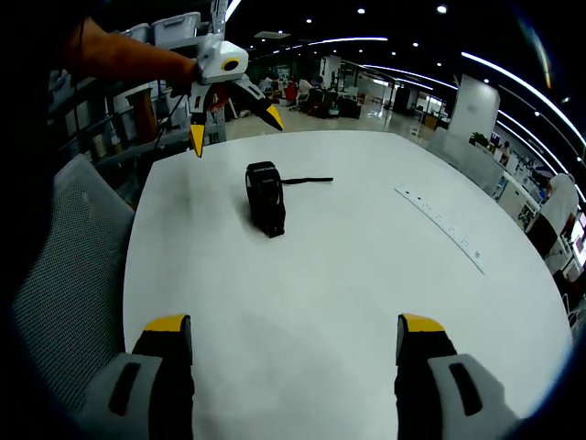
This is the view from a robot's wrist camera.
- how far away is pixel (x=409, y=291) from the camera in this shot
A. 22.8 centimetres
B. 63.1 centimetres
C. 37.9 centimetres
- A.
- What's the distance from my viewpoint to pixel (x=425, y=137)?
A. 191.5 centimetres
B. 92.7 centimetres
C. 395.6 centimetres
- C.
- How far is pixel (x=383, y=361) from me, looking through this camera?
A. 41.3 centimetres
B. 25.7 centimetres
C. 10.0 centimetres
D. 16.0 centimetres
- D.
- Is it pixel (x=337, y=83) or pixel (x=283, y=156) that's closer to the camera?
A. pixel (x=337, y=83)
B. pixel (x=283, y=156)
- B.
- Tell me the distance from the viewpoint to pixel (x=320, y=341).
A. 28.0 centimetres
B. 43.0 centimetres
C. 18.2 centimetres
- C.
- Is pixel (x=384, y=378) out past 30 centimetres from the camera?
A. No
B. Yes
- A.
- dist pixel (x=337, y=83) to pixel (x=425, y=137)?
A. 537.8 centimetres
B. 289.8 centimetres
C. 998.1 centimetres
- B.
